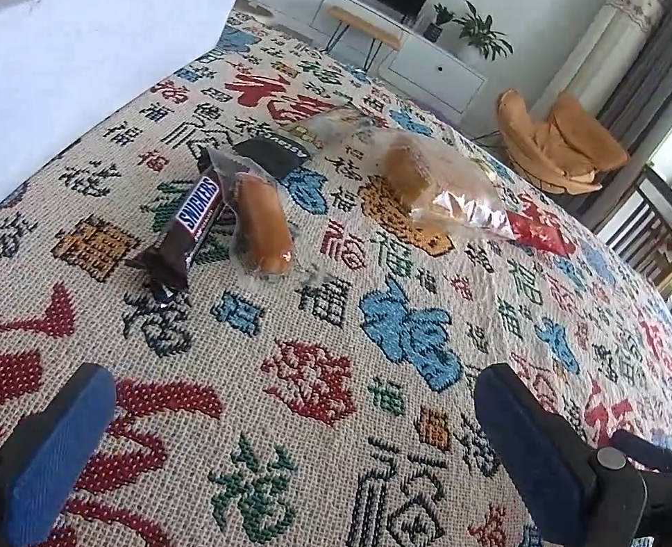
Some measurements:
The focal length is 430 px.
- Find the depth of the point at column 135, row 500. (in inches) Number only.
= 5
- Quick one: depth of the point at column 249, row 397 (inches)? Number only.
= 7
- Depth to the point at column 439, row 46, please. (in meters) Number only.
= 2.54
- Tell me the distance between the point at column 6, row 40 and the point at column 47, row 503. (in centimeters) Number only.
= 15
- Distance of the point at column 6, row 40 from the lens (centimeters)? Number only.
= 10
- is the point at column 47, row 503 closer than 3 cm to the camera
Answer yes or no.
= No
